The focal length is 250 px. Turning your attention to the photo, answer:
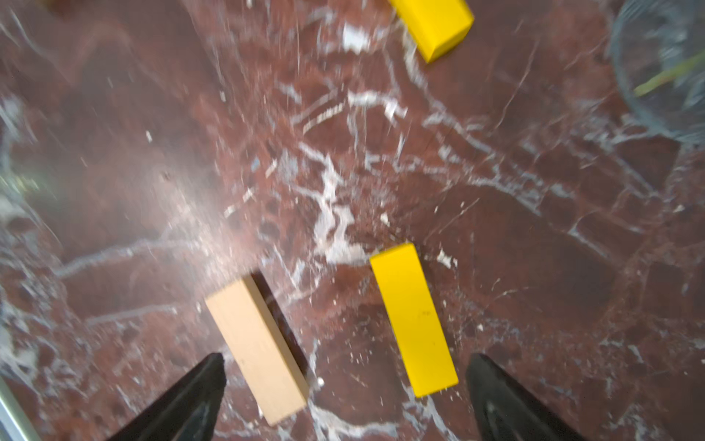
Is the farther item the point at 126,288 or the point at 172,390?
the point at 126,288

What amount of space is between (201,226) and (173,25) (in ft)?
0.437

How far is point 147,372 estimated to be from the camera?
0.179 m

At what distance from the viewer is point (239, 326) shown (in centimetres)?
16.4

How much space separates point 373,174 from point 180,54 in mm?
156

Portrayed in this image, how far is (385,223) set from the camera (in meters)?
0.176

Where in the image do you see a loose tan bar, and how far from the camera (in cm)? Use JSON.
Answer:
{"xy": [257, 350], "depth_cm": 16.5}

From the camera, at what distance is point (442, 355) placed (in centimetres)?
16.3

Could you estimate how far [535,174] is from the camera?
174 mm

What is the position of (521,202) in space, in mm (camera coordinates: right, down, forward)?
(125, -12, 175)

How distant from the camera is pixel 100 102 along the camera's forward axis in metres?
0.175

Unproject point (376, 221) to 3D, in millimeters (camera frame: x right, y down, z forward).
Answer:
(22, 0, 176)

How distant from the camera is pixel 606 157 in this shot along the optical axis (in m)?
0.174

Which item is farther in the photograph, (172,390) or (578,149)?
(578,149)

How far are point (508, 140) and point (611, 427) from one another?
0.671 feet

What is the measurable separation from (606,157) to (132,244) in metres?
0.341

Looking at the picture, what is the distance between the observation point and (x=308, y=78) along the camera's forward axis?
17.4 centimetres
